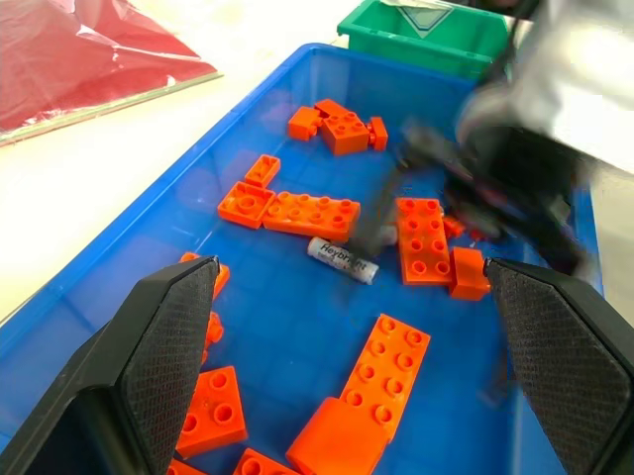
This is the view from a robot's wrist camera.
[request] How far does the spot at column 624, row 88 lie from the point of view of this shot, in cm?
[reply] 10
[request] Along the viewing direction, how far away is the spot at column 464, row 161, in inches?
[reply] 6
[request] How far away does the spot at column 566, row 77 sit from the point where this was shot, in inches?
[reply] 4
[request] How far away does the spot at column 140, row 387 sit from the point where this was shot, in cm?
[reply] 6
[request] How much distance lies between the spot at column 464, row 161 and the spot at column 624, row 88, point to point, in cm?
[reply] 6
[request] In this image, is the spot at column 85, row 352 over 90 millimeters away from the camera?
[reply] No
